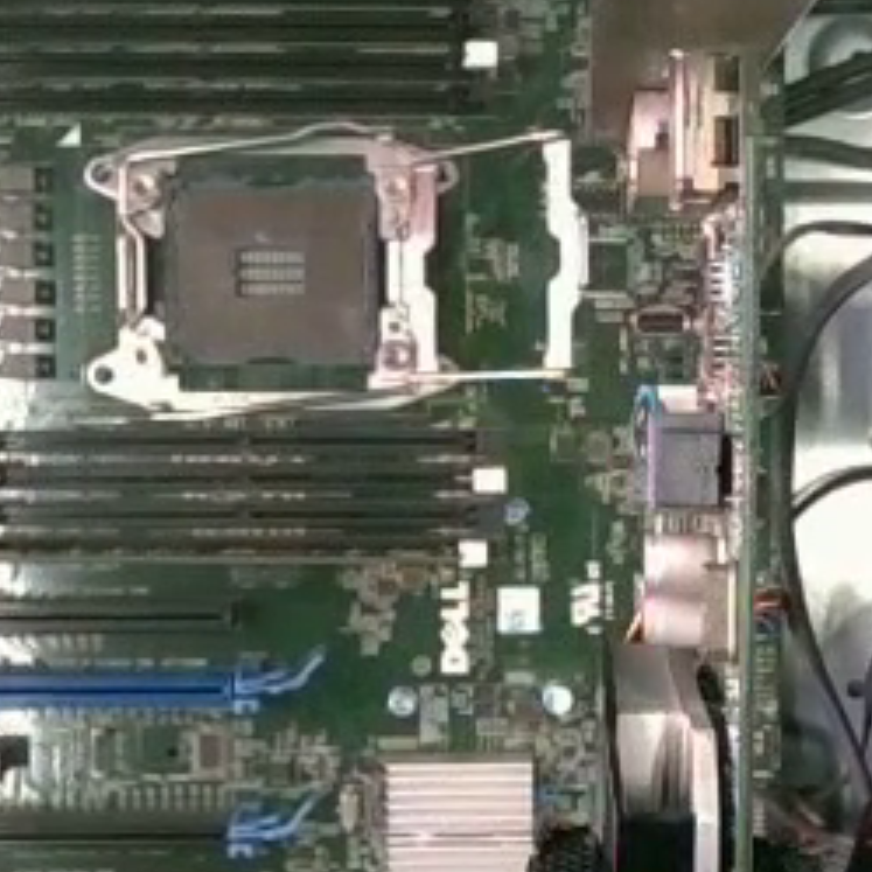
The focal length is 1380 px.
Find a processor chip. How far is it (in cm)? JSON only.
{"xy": [267, 264], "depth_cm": 38.4}
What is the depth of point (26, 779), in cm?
38.8
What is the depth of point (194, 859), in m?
0.390
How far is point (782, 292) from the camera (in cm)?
39.3
